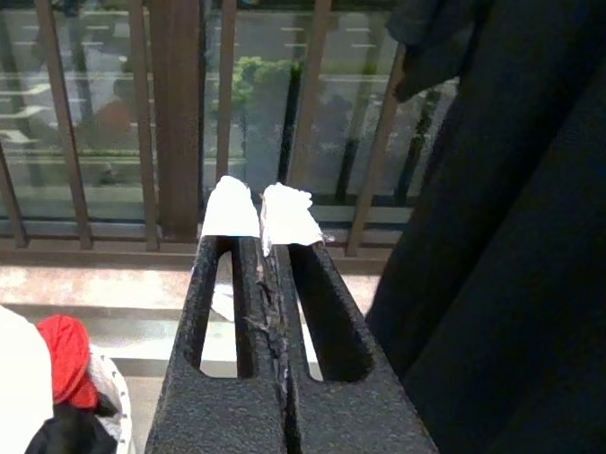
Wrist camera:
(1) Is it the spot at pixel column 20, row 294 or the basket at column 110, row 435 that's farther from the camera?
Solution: The spot at pixel column 20, row 294.
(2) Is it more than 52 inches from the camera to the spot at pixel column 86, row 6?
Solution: no
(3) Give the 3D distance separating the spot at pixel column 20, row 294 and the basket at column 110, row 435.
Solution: Around 14.5 inches.
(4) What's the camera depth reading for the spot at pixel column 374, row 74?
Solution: The spot at pixel column 374, row 74 sits about 35.6 inches away.
